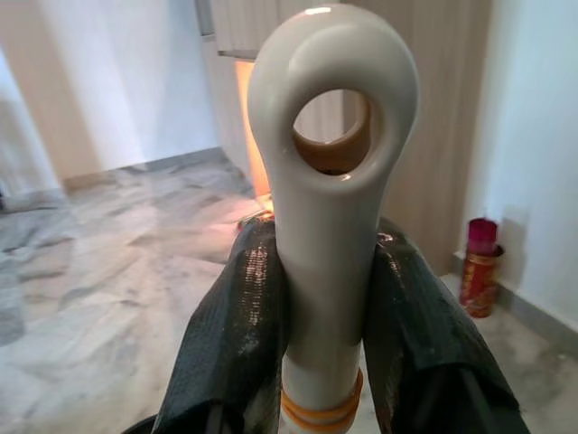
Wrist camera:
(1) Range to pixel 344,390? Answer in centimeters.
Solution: roughly 9.2 cm
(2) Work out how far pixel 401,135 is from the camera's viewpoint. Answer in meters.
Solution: roughly 0.061 m
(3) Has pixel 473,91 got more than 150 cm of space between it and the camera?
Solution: no
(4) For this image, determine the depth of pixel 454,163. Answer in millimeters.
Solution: roughly 1035 mm
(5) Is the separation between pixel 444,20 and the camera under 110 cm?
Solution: yes
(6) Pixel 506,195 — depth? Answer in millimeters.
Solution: roughly 1008 mm
